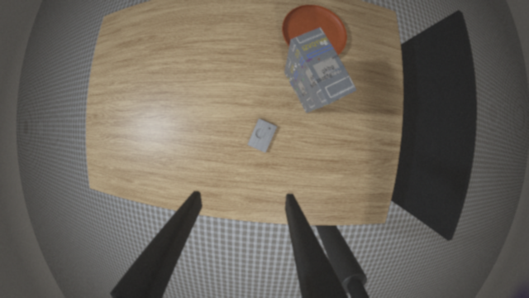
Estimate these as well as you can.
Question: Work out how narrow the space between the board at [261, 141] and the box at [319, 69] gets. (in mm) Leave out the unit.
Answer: 71

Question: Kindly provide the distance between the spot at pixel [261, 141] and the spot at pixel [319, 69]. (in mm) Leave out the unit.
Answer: 220

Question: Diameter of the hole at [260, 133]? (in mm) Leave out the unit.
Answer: 22

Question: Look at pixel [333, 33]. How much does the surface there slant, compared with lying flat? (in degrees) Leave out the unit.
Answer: 0

